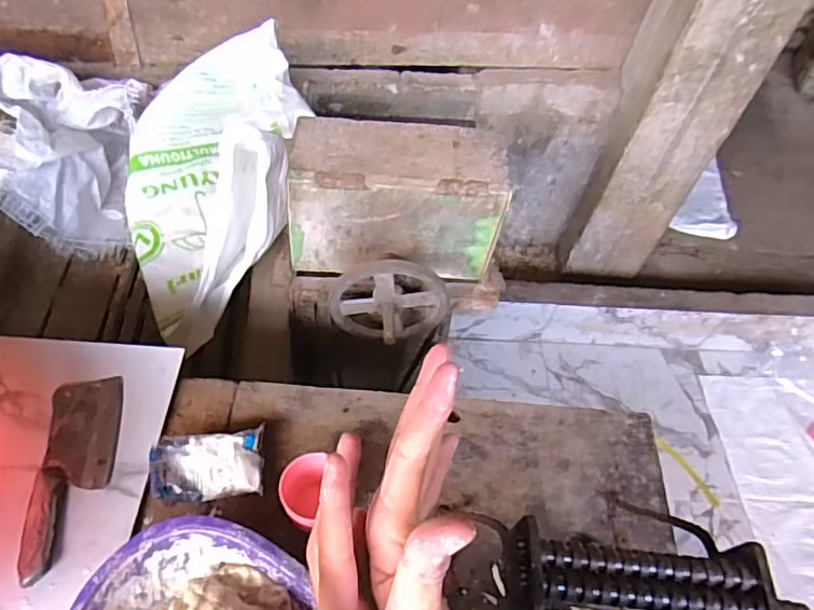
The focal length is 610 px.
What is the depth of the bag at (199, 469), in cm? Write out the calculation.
Edges: (148, 474), (263, 460)
True size ~ 13.3 cm
Size in pixels = sqrt((263 - 148)**2 + (474 - 460)**2) = 116 px
Distance from the camera = focal length * true size / size in pixels = 610 * 13.3 / 116 = 69.9 cm
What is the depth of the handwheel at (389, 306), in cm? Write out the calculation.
Edges: (328, 301), (449, 301)
True size ~ 20.4 cm
Size in pixels = 449 - 328 = 121 px
Distance from the camera = focal length * true size / size in pixels = 610 * 20.4 / 121 = 102.8 cm
